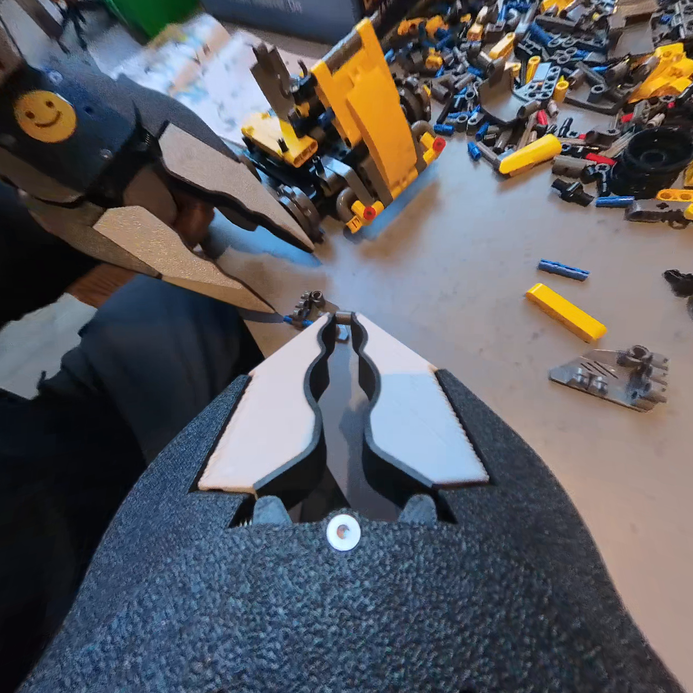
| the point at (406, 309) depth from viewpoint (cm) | 18.2 |
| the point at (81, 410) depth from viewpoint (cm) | 28.2 |
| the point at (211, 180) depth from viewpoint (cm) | 16.8 |
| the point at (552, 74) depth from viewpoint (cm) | 20.3 |
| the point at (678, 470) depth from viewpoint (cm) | 12.2 |
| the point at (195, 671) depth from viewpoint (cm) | 3.8 |
